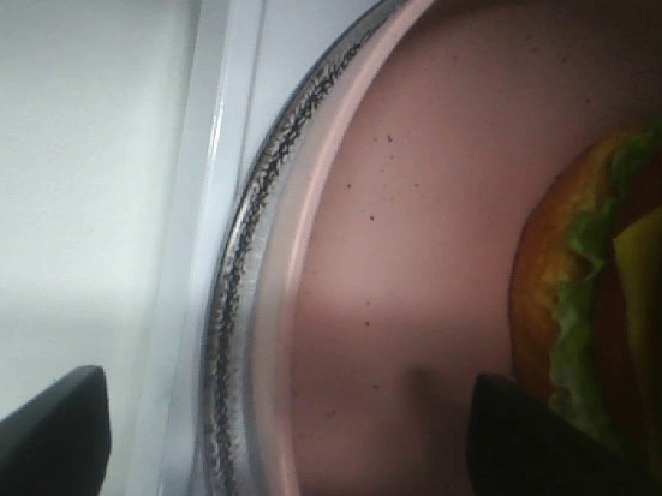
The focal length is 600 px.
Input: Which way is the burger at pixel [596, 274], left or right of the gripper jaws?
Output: right
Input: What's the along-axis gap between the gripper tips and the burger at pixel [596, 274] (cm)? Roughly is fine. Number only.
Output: 3
